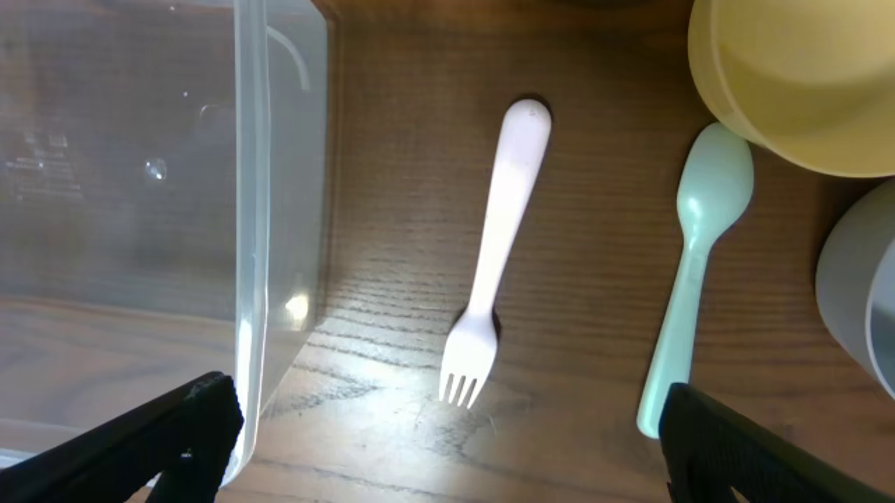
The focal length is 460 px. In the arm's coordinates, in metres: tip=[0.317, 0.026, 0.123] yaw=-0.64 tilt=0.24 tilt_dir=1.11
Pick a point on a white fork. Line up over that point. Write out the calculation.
White fork: pixel (470, 347)
Spot straight below the gripper: (457, 268)
Error right in the picture ≈ 0.007 m
Error up in the picture ≈ -0.038 m
Picture right, in the arm's axes = (cos(yaw), sin(yaw)) = (cos(-0.64), sin(-0.64)) = (0.802, -0.597)
Picture up, in the arm's axes = (-sin(yaw), cos(yaw)) = (0.597, 0.802)
Move = error right · picture right + error up · picture up = 0.007 · (0.802, -0.597) + (-0.038) · (0.597, 0.802) = (-0.017, -0.035) m
New position = tip + move = (0.317, 0.026) + (-0.017, -0.035) = (0.300, -0.009) m
Distance to move = √((-0.017)² + (-0.035)²) = 0.039 m
Lined up before moving (within 0.02 m)? 0.039 ≥ 0.02, so no
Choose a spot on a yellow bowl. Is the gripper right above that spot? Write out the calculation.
Yellow bowl: pixel (790, 56)
Spot straight below the gripper: (457, 268)
Error right in the picture ≈ 0.146 m
Error up in the picture ≈ 0.099 m
Picture right, in the arm's axes = (cos(yaw), sin(yaw)) = (cos(-0.64), sin(-0.64)) = (0.802, -0.597)
Picture up, in the arm's axes = (-sin(yaw), cos(yaw)) = (0.597, 0.802)
Move = error right · picture right + error up · picture up = 0.146 · (0.802, -0.597) + 0.099 · (0.597, 0.802) = (0.176, -0.008) m
New position = tip + move = (0.317, 0.026) + (0.176, -0.008) = (0.493, 0.018) m
Distance to move = √(0.176² + (-0.008)²) = 0.176 m
Lined up (within 0.02 m)? 0.176 ≥ 0.02, so no
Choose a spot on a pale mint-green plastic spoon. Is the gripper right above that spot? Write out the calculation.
Pale mint-green plastic spoon: pixel (716, 179)
Spot straight below the gripper: (457, 268)
Error right in the picture ≈ 0.117 m
Error up in the picture ≈ 0.046 m
Picture right, in the arm's axes = (cos(yaw), sin(yaw)) = (cos(-0.64), sin(-0.64)) = (0.802, -0.597)
Picture up, in the arm's axes = (-sin(yaw), cos(yaw)) = (0.597, 0.802)
Move = error right · picture right + error up · picture up = 0.117 · (0.802, -0.597) + 0.046 · (0.597, 0.802) = (0.121, -0.033) m
New position = tip + move = (0.317, 0.026) + (0.121, -0.033) = (0.438, -0.007) m
Distance to move = √(0.121² + (-0.033)²) = 0.125 m
Lined up (within 0.02 m)? 0.125 ≥ 0.02, so no
